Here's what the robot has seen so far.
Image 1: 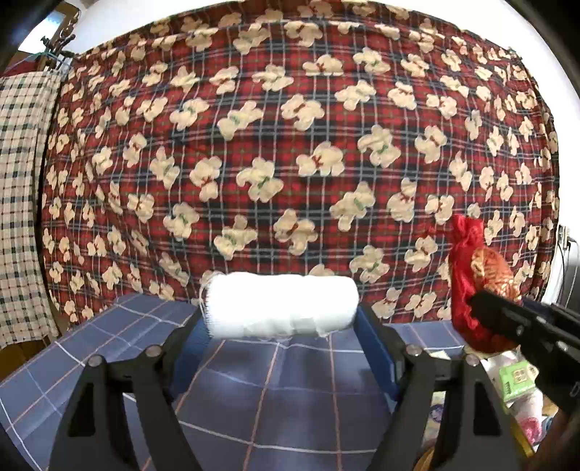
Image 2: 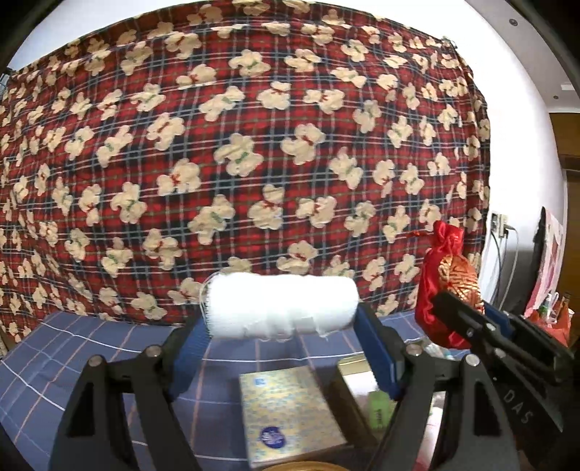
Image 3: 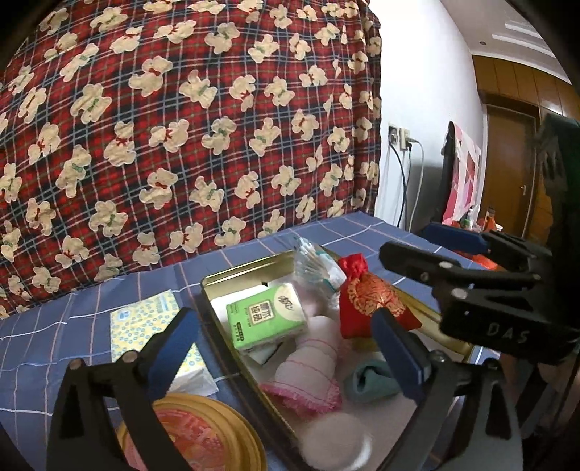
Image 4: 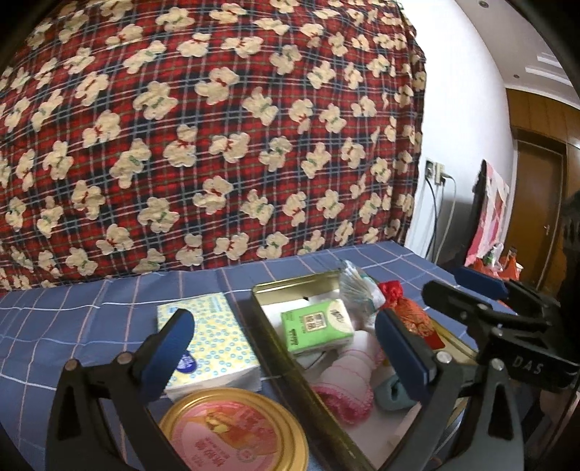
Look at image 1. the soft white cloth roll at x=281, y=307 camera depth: 4.1 inches.
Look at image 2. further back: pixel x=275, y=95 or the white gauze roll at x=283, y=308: Pixel x=275, y=95.
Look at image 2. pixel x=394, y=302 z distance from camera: 19.6 inches.
